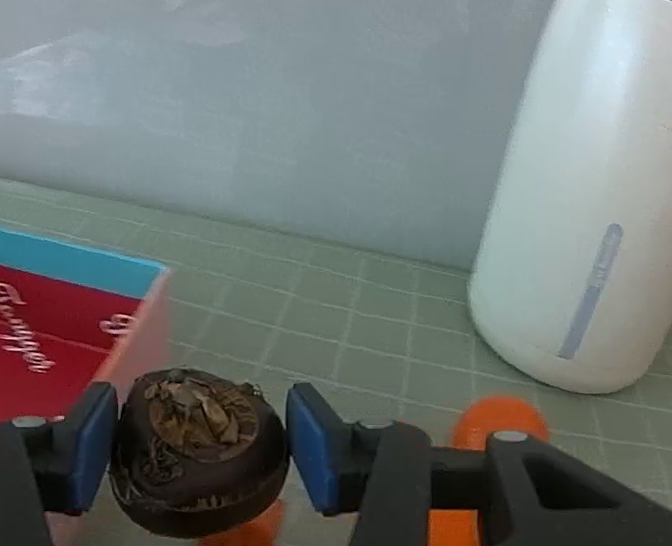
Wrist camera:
| true distance the point at [440, 489] to the point at [553, 121] | 243 mm. |
| viewer distance to the point at [249, 295] | 360 mm. |
| lens-to-point at [246, 293] distance | 361 mm. |
